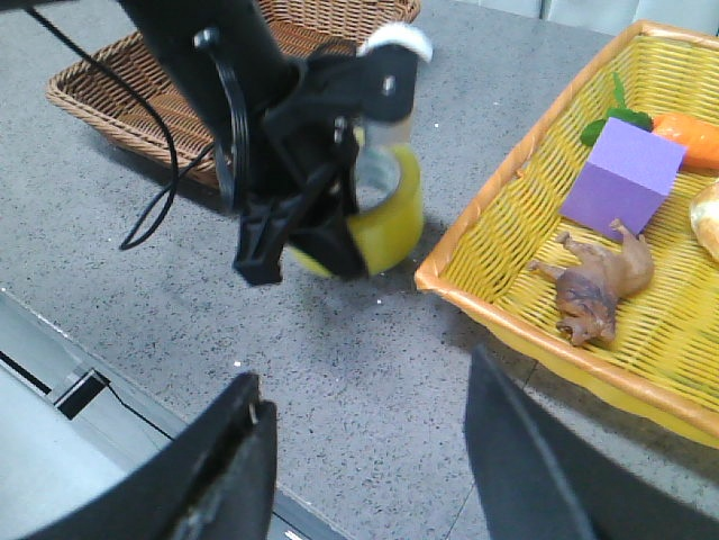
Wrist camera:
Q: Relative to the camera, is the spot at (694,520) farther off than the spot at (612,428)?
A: No
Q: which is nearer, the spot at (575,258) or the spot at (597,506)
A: The spot at (597,506)
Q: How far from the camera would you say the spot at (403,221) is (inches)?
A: Approximately 14.5 inches
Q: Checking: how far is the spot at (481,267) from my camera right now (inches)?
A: Approximately 15.1 inches
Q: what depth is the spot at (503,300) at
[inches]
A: Approximately 15.6 inches
